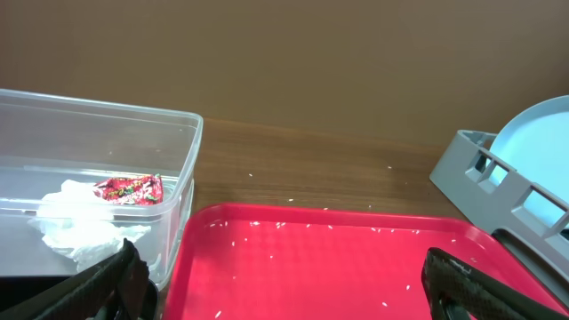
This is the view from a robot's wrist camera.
quick check: the red snack wrapper at (139, 191) left or right of the tool tip
A. left
B. right
=> A
which way to nudge the arm for the white tissue at (84, 236), left or right
A. right
B. left
=> B
if the hand moves 0.2 metres straight ahead, does it still fall short of the white tissue at (84, 236)
A. Yes
B. No
=> B
Is the red snack wrapper at (139, 191) still farther away than 0.1 metres along the line the tool tip is pointing?
A. No
B. Yes
=> B
